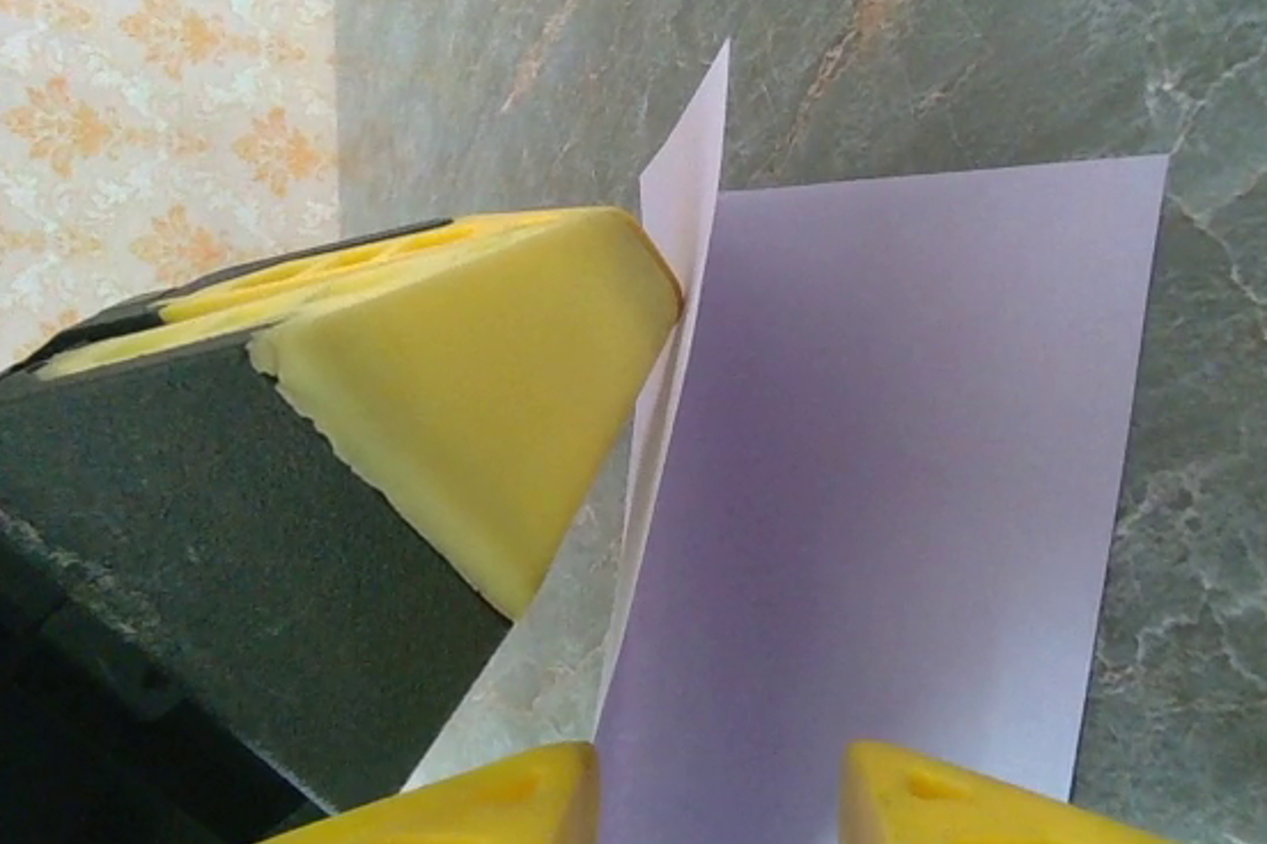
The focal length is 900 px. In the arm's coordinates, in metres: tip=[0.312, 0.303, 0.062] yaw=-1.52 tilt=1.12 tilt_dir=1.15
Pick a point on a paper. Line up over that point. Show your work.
Paper: at (894, 478)
Spot straight below the gripper: (1022, 715)
Gap right in the picture ≈ -0.023 m
Gap up in the picture ≈ 0.029 m
Picture right, in the arm's axes = (cos(yaw), sin(yaw)) = (cos(-1.52), sin(-1.52)) = (0.051, -0.999)
Picture up, in the arm's axes = (-sin(yaw), cos(yaw)) = (0.999, 0.051)
Move = gap right × picture right + gap up × picture up = -0.023 × (0.051, -0.999) + 0.029 × (0.999, 0.051) = (0.028, 0.024) m
Target = tip + move = (0.312, 0.303) + (0.028, 0.024) = (0.340, 0.327) m
Distance to move = √(0.028² + 0.024²) = 0.037 m
Lined up before the move (within 0.02 m)? 0.037 ≥ 0.02, so no
